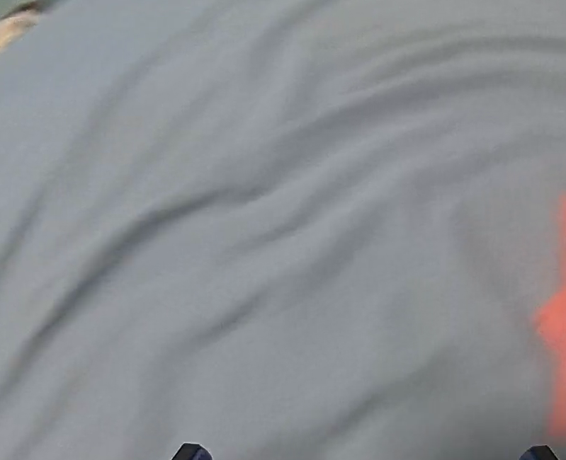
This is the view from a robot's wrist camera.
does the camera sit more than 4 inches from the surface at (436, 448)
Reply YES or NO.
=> YES
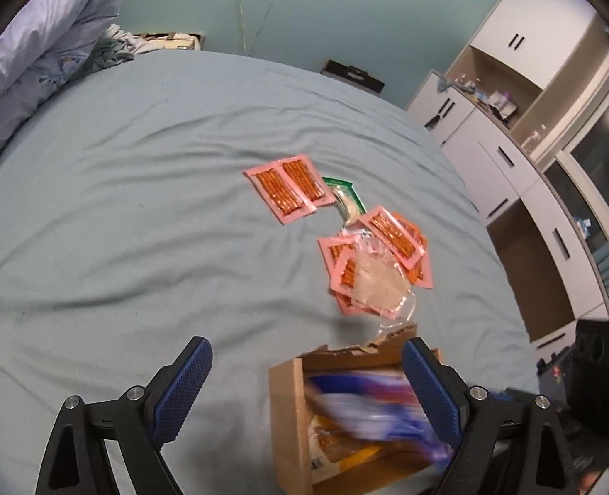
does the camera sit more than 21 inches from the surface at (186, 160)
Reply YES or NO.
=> NO
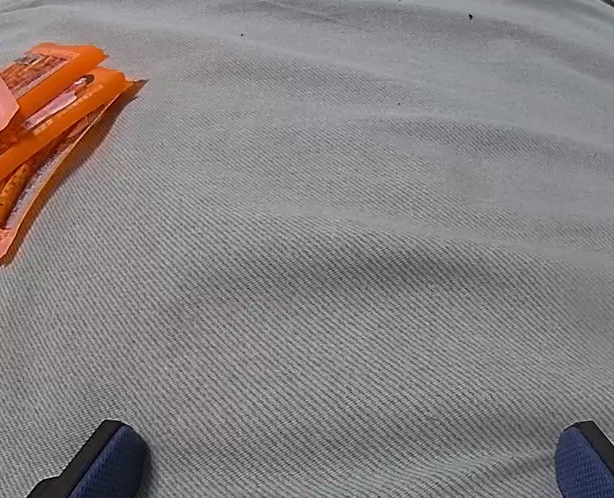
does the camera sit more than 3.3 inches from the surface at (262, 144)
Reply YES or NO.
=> YES
